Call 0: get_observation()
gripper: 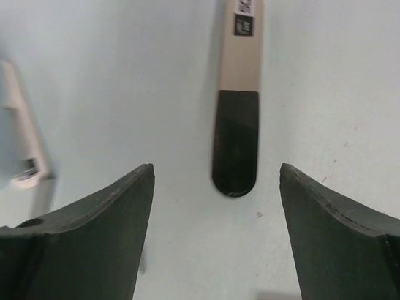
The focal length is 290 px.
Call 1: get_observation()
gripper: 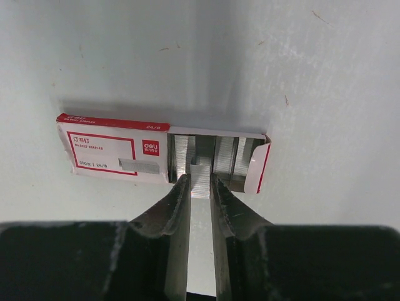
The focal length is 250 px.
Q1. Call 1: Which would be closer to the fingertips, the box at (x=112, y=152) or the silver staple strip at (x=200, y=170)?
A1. silver staple strip

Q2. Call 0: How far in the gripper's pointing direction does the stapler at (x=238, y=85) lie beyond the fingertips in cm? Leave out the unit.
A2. 5

